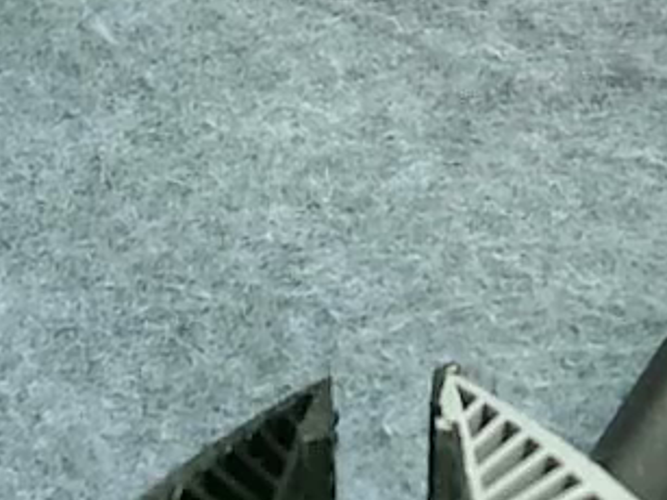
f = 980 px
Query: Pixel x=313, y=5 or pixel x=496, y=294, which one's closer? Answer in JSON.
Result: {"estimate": "pixel x=496, y=294"}
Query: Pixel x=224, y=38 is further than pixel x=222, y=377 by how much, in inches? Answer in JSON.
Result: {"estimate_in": 1.1}
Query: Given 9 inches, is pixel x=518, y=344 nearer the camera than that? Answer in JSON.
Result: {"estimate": true}
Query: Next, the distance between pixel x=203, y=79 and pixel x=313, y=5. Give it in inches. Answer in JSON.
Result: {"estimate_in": 1.1}
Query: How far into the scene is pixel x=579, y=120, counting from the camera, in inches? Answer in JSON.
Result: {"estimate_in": 7.5}
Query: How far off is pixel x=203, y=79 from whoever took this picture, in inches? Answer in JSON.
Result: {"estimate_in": 8.1}
